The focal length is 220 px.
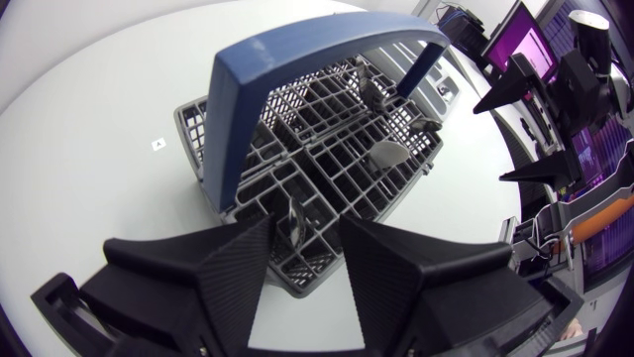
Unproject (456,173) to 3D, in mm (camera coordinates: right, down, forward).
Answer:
(307, 24, 392)

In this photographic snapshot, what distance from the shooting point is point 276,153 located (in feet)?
0.484

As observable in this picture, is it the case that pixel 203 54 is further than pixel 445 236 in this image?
Yes

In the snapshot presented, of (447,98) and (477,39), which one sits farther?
(477,39)

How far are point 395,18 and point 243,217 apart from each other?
13.2 centimetres

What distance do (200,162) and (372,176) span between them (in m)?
0.122

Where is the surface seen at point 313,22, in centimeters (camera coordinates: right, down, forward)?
(0.2, -4.5, 6.2)

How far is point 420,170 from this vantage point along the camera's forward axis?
182mm

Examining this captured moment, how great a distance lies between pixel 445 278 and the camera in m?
0.040

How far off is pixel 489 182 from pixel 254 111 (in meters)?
0.611

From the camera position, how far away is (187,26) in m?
0.365

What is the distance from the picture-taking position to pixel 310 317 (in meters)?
0.199

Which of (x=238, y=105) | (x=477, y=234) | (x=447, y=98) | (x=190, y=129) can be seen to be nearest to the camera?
(x=238, y=105)

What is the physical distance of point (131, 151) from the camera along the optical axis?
0.721 ft

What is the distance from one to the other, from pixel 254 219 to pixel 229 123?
0.048m

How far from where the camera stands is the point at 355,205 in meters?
0.157

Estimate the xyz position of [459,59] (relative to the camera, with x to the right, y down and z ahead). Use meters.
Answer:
(0.798, -0.540, 0.895)

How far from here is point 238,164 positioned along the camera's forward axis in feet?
0.267

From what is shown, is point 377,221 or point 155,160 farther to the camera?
point 155,160

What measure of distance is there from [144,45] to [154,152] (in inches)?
10.33

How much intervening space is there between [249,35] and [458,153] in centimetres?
52.2

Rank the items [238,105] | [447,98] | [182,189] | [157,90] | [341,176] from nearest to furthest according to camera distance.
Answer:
[238,105]
[341,176]
[182,189]
[157,90]
[447,98]

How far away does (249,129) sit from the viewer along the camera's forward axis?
0.067 metres
